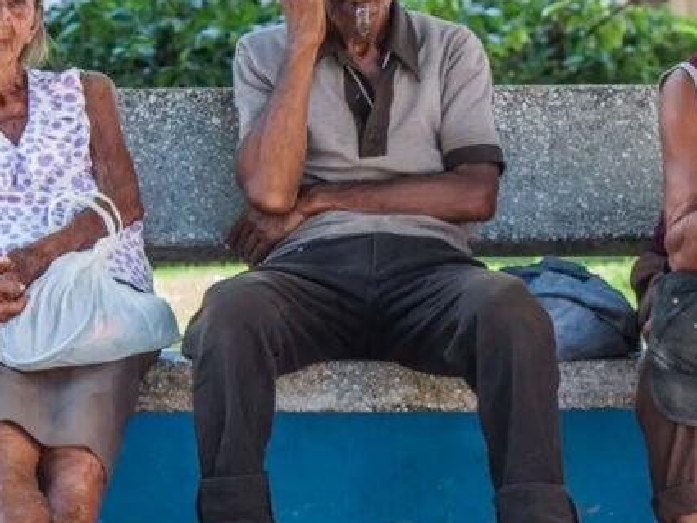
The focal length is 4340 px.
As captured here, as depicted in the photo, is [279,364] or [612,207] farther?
[612,207]

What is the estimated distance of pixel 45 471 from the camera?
8.50m

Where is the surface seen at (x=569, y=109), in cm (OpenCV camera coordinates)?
(53, -37, 1040)

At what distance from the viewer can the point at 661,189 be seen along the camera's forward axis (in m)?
10.4

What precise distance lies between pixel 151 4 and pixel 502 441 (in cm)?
658

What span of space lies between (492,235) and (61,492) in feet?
7.11

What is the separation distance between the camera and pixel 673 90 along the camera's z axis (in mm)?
9003

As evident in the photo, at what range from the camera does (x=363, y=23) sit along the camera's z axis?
31.2 ft

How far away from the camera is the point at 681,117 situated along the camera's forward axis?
8917 millimetres

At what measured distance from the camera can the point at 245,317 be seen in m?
8.40

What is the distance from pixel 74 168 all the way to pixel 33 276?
1.81ft

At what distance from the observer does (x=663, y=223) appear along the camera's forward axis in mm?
9216

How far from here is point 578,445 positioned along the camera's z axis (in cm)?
1004

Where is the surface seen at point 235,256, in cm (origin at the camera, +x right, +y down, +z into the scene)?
(-27, -1, 1033)

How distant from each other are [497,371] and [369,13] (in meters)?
1.49

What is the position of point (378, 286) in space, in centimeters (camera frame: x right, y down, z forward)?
(6, 5, 904)

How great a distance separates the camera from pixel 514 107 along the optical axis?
1039 cm

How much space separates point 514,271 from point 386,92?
50 cm

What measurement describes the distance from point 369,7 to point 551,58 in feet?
16.4

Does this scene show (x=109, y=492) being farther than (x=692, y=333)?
Yes
